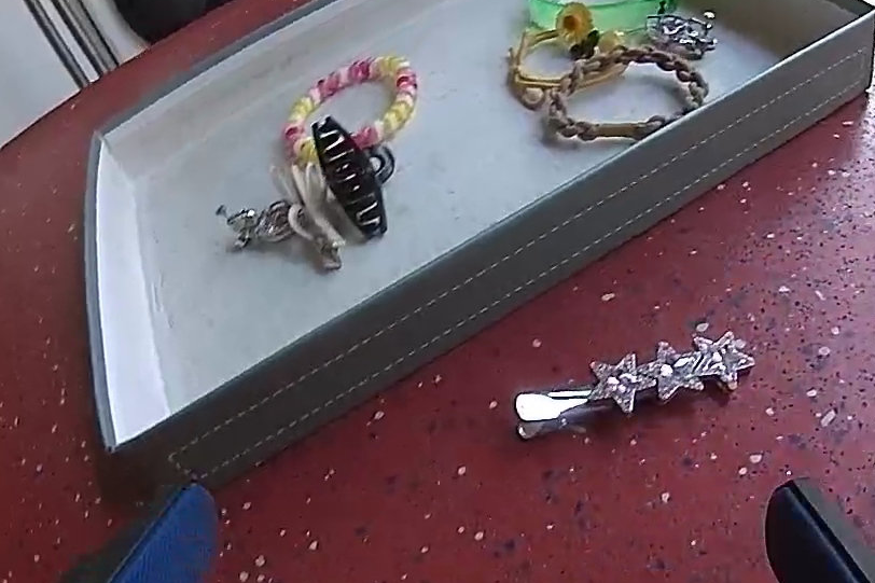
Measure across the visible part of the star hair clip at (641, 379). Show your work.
Actual span: about 6.3 cm
Edge pixels: (515, 409), (748, 354)
Apparent span = sqrt((748 - 515)^2 + (409 - 354)^2) = 239 px
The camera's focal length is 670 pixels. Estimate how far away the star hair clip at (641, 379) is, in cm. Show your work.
Distance from the camera = focal length * actual span / apparent span = 670 * 6.3 / 239 = 17.7 cm
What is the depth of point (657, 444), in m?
0.16
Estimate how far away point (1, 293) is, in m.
0.29
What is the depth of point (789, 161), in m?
0.21
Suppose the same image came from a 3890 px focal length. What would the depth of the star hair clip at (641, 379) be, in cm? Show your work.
Distance from the camera = focal length * actual span / apparent span = 3890 * 6.3 / 239 = 102.5 cm
